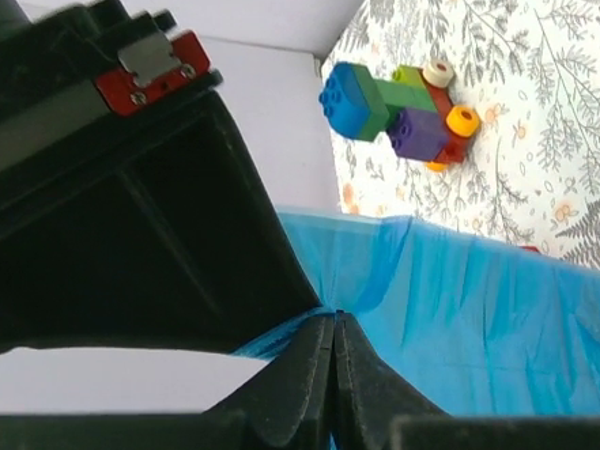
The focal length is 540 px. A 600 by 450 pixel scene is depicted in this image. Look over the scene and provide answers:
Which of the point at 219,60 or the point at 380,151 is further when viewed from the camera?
the point at 219,60

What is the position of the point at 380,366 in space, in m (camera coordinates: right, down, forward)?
(0.015, 0.026, 0.097)

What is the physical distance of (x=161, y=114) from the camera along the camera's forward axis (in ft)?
0.330

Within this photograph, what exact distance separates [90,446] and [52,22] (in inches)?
3.08

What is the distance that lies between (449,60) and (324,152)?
0.980ft

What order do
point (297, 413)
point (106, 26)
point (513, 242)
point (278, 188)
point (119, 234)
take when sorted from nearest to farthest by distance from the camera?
point (297, 413), point (106, 26), point (119, 234), point (513, 242), point (278, 188)

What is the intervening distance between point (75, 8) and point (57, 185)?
1.21 inches

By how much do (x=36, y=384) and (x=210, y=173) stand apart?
0.543 metres

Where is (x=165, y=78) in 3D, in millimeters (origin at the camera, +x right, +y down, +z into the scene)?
(-24, -26, 100)

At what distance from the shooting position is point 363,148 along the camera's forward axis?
669mm

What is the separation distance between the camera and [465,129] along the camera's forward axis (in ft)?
1.508

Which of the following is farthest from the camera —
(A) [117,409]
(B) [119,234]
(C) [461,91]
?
(A) [117,409]

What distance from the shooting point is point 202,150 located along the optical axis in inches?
4.68

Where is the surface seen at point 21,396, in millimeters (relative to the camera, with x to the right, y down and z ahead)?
(-286, 177, 558)

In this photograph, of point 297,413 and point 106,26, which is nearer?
point 297,413

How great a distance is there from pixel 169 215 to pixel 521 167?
364 mm

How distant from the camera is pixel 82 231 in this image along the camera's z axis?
11.4 cm

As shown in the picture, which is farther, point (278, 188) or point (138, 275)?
point (278, 188)

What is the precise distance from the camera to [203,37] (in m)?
0.783

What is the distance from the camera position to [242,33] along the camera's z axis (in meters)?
0.784

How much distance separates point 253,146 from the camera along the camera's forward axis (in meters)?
0.751

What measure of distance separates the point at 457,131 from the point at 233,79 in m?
0.408

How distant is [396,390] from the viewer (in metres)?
0.085
